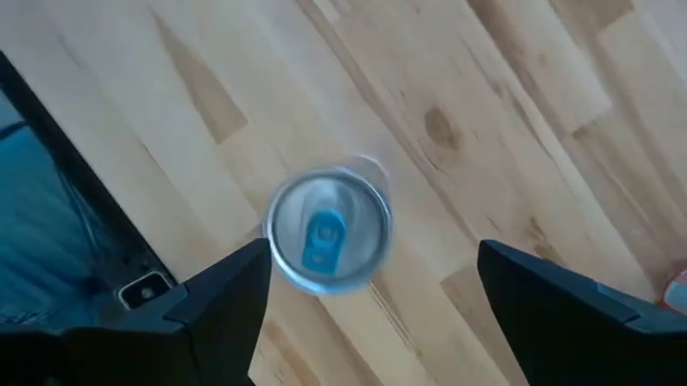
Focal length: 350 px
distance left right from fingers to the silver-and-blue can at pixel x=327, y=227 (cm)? 1.9 cm left
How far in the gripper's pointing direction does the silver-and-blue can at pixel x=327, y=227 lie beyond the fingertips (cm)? 3.2 cm
